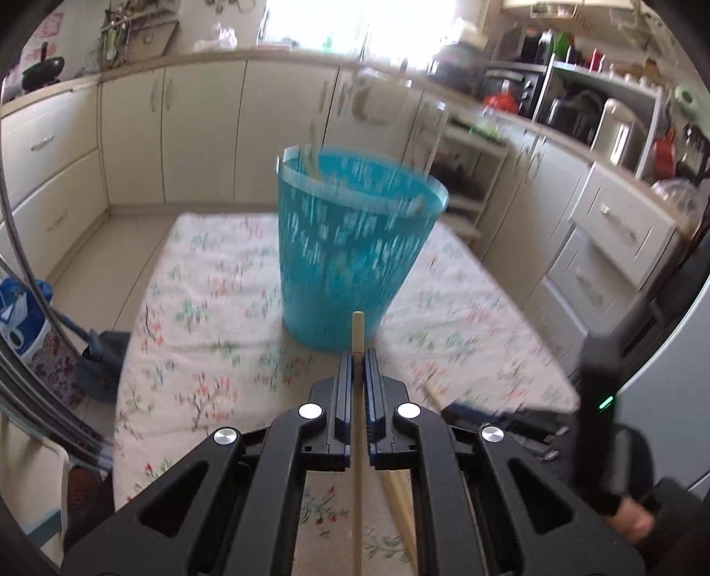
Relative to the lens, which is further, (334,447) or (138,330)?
(138,330)

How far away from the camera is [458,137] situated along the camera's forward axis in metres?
0.853

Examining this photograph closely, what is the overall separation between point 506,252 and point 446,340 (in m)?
0.923

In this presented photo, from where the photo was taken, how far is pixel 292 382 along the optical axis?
224 millimetres

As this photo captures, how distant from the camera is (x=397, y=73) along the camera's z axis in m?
0.855

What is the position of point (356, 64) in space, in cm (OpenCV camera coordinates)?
(1.2, -89.4, 82.2)

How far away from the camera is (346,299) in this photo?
205 millimetres

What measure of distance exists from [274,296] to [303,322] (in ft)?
0.253

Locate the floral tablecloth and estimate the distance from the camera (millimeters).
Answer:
[209, 319], 248 millimeters

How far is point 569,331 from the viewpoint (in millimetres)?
689

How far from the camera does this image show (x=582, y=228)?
59.3 cm

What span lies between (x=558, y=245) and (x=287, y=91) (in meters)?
1.175

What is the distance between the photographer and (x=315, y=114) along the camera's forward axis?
37.44 inches

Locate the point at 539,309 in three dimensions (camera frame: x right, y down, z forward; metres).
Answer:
(0.686, 0.080, 0.835)

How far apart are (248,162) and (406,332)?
1083 millimetres

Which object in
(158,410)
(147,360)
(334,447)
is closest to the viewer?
(334,447)

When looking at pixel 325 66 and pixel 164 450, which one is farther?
pixel 325 66

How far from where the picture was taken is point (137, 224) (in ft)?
3.293

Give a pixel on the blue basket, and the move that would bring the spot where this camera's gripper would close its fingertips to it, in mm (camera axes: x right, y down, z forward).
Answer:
(355, 248), offset (2, -60, 41)
